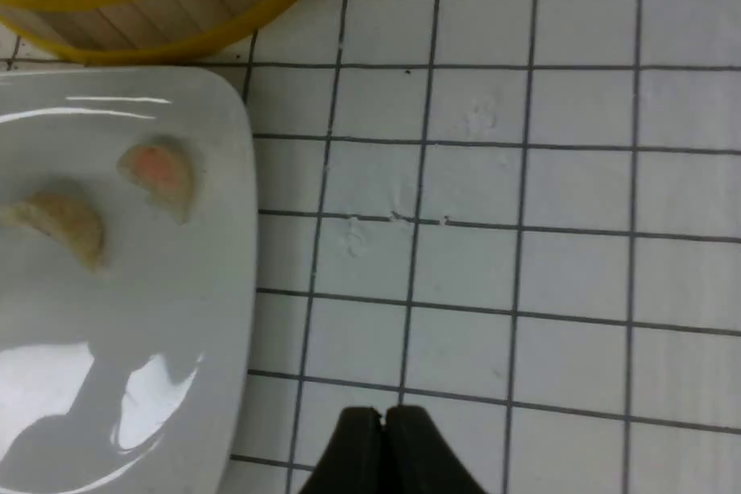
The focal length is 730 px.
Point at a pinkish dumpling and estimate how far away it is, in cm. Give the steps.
Pixel: (158, 171)
Edges: (136, 145), (193, 198)
Size in the image = sqrt((193 - 136)**2 + (198 - 145)**2) = 78 px
Physical size ~ 3.6 cm
Distance from the camera = focal length * physical size / size in the image = 730 * 3.6 / 78 = 33.7 cm
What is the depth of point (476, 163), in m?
0.337
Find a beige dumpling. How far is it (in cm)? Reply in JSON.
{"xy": [60, 219], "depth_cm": 35.0}
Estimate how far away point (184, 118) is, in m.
0.361
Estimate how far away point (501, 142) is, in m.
0.337
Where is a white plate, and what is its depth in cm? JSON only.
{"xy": [68, 453], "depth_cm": 34.4}
